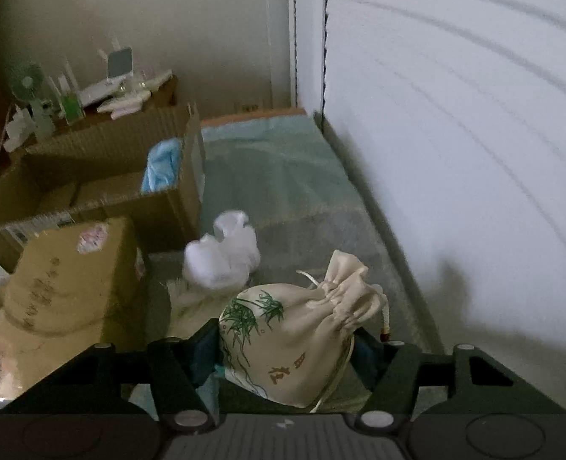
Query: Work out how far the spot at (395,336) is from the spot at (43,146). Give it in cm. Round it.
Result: 39
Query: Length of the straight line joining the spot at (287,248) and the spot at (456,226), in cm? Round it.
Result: 12
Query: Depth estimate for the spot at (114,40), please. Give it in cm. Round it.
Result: 68
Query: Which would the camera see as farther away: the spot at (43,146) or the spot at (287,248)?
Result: spot at (43,146)
